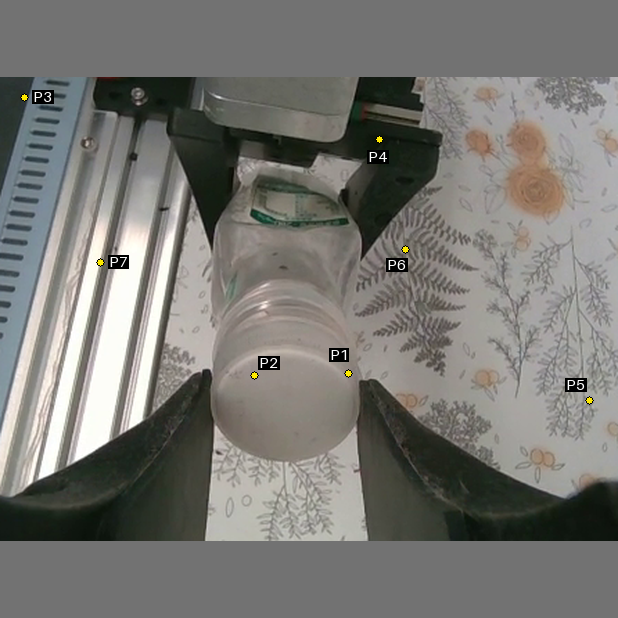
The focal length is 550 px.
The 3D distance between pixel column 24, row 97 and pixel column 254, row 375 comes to 38 centimetres.
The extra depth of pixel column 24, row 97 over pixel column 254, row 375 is 27 centimetres.
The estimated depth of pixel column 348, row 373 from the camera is 14 centimetres.
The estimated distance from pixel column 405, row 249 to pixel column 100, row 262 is 21 centimetres.
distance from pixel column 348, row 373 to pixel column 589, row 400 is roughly 30 centimetres
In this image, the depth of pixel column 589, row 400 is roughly 37 centimetres.
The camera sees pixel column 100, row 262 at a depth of 37 centimetres.
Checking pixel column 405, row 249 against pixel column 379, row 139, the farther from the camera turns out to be pixel column 405, row 249.
